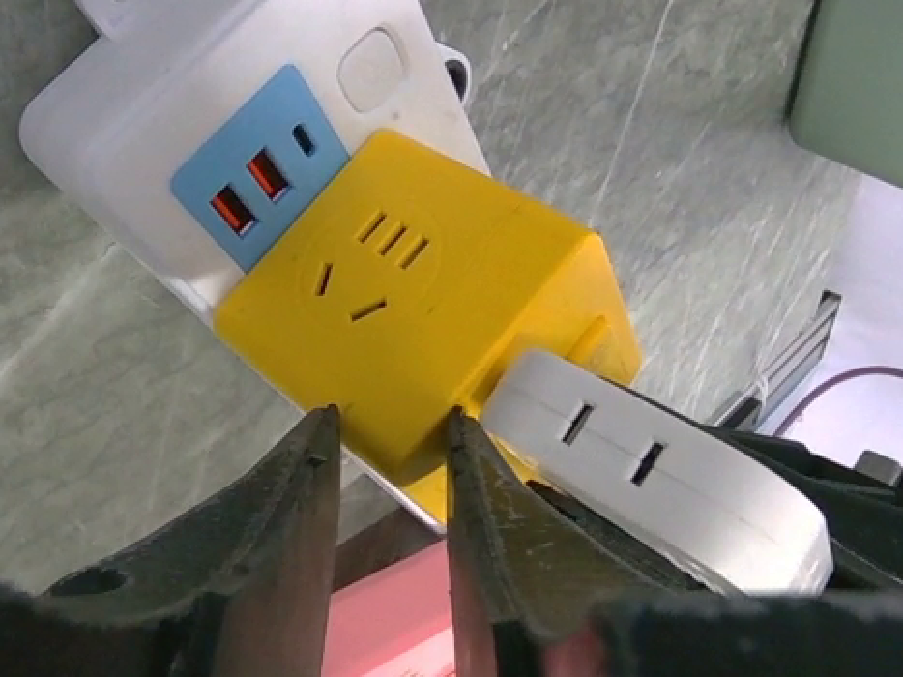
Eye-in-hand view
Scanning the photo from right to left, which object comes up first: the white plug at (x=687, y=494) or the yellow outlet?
the white plug
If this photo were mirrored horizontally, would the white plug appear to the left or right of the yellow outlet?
left
